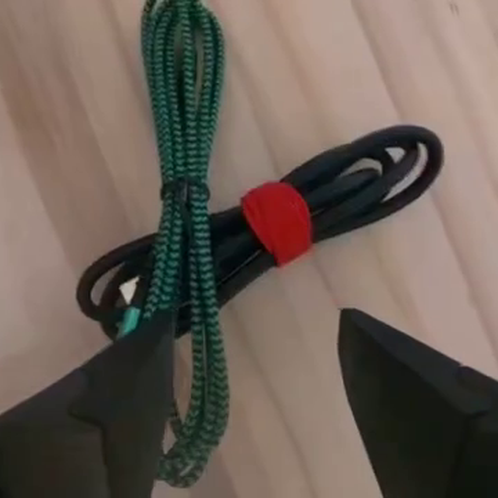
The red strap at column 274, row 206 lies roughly 5.2 cm from the fingertips.
